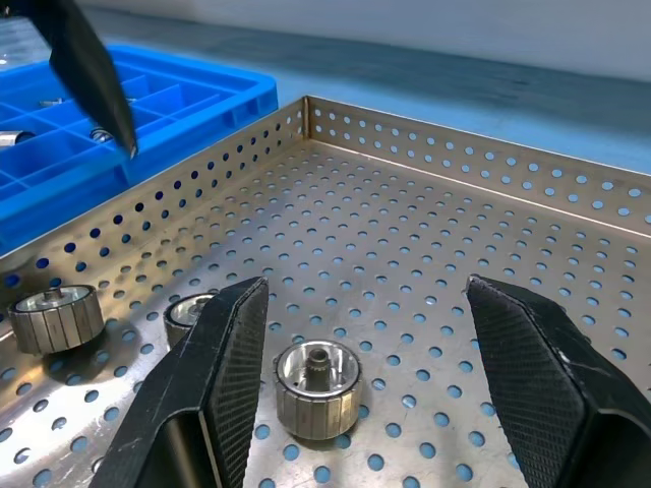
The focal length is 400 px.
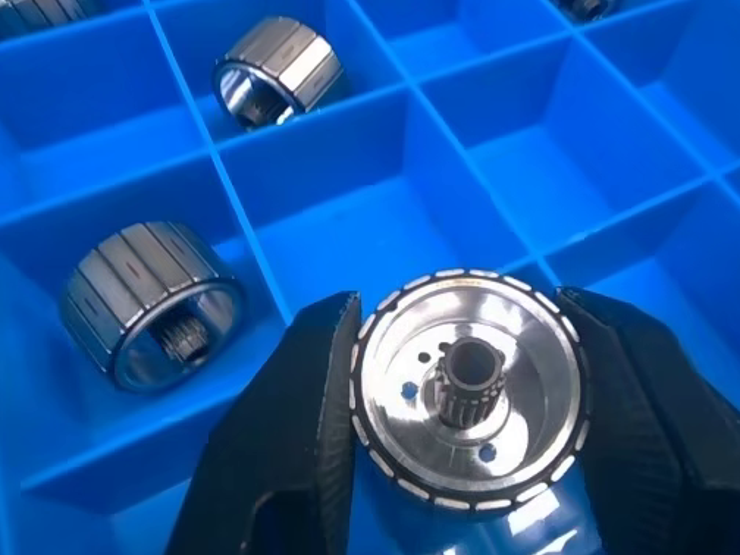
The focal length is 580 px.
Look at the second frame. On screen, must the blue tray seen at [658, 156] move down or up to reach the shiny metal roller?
Down
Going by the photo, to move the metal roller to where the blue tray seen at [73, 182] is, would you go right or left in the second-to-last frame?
Left
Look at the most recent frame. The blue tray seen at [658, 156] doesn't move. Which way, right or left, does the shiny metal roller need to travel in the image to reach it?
Right
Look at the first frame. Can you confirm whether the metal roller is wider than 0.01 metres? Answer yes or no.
Yes
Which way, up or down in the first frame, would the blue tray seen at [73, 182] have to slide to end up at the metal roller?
Down
